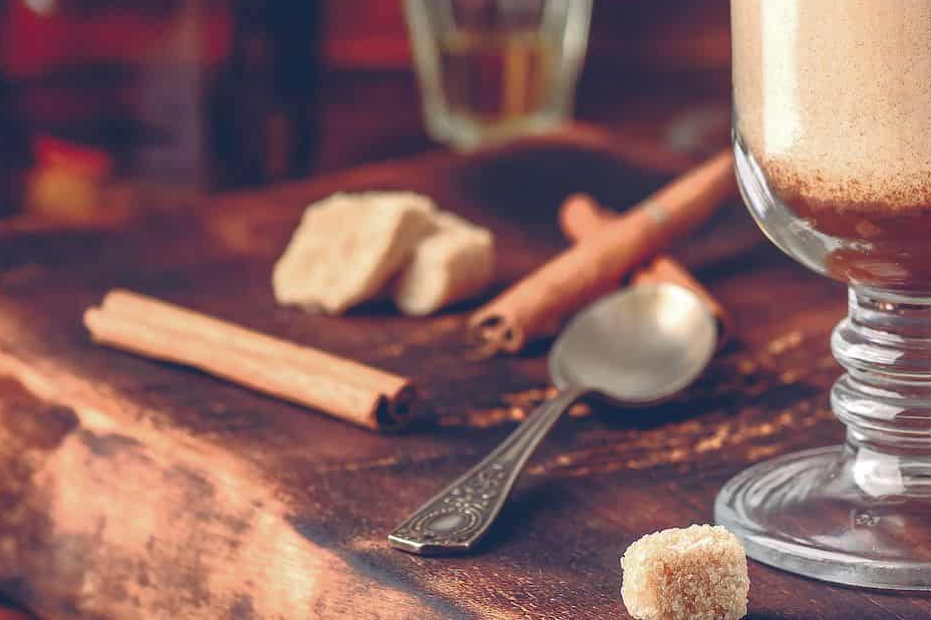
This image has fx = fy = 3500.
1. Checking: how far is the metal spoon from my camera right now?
0.600 m
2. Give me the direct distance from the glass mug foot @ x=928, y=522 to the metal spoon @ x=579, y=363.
0.078 m
